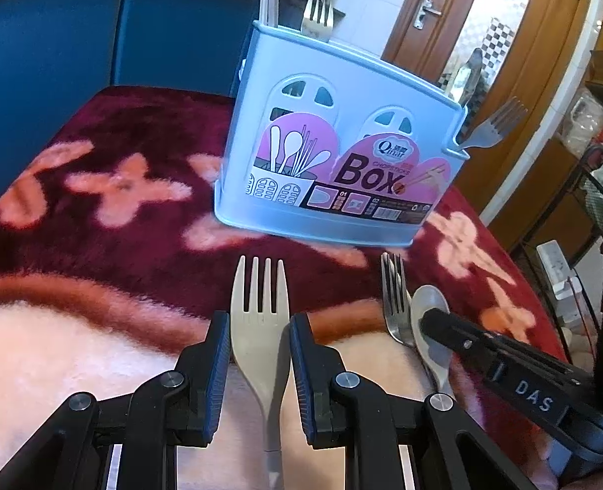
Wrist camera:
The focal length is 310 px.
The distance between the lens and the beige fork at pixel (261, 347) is 11.6 centimeters.
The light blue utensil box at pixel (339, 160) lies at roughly 19.5 centimeters from the camera.
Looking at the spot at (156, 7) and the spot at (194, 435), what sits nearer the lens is the spot at (194, 435).
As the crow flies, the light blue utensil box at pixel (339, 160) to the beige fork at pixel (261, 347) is 13.1 centimeters.
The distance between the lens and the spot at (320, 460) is 11.9 centimeters.
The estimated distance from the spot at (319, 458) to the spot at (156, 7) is 72.7 centimeters.
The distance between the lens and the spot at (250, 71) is 15.8 centimeters.
